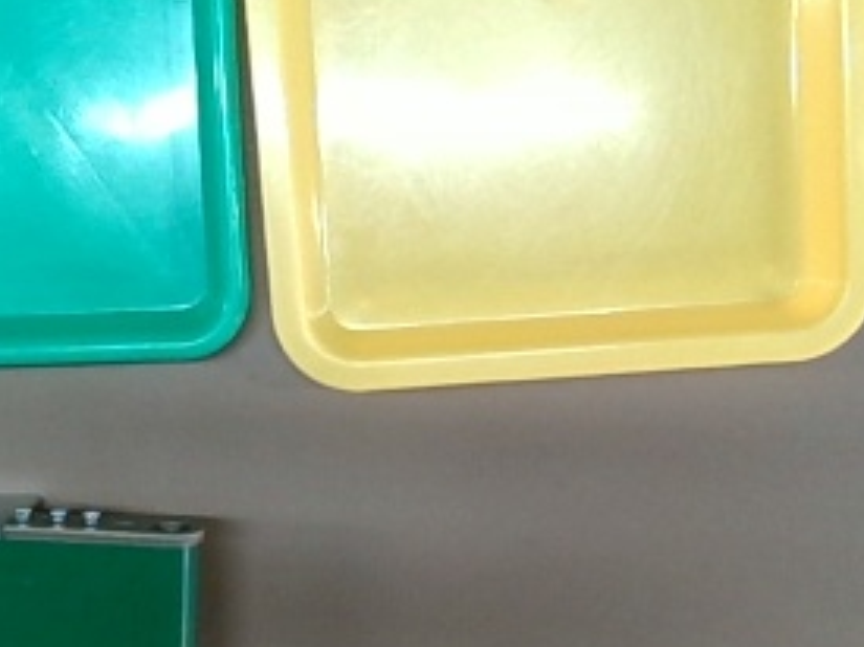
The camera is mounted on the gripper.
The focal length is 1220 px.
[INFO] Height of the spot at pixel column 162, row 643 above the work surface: 0.066 meters
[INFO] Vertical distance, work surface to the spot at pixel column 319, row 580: 0.000 meters
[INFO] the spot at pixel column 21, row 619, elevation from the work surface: 0.069 meters
